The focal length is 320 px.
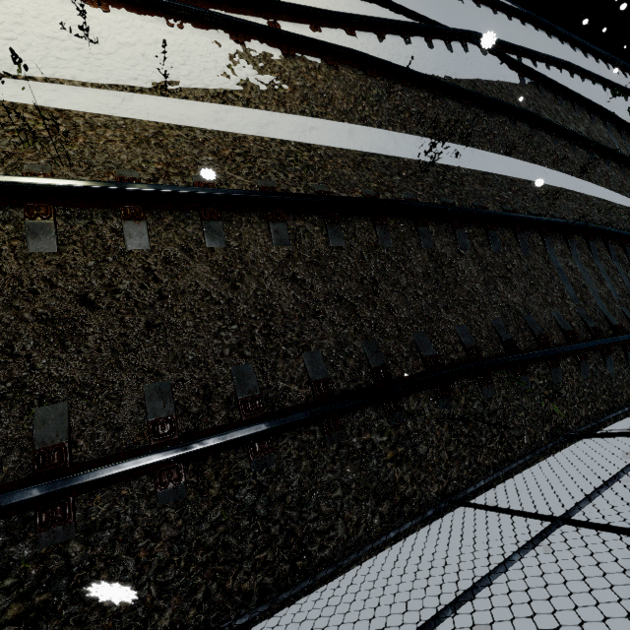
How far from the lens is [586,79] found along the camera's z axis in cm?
1056

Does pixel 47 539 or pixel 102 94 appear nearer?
pixel 47 539

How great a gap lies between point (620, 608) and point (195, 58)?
7624 mm

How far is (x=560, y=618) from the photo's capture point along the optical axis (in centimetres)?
296

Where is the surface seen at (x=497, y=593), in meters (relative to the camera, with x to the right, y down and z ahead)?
(1.63, 2.49, 2.82)

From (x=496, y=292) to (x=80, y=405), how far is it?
467cm

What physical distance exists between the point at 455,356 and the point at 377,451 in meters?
1.47

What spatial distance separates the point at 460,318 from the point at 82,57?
492 centimetres

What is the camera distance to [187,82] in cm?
363

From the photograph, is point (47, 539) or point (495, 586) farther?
point (495, 586)

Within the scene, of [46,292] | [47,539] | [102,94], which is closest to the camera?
[47,539]

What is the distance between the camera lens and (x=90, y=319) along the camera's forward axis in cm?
229

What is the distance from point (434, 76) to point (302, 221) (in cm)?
516

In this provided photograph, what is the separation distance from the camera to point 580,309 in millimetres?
4945

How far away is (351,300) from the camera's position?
328 cm

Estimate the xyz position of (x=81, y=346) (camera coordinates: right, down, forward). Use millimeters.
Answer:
(-1637, 224, 2205)

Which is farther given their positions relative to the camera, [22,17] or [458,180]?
[458,180]

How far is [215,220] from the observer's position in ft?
9.62

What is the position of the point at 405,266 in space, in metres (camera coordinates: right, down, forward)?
(1.08, -0.59, 3.79)

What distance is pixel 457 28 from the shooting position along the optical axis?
7.29m

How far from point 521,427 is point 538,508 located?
0.81m

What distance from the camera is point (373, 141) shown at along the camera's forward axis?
4.75 metres

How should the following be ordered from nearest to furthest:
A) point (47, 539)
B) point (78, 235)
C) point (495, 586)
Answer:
point (47, 539) → point (78, 235) → point (495, 586)
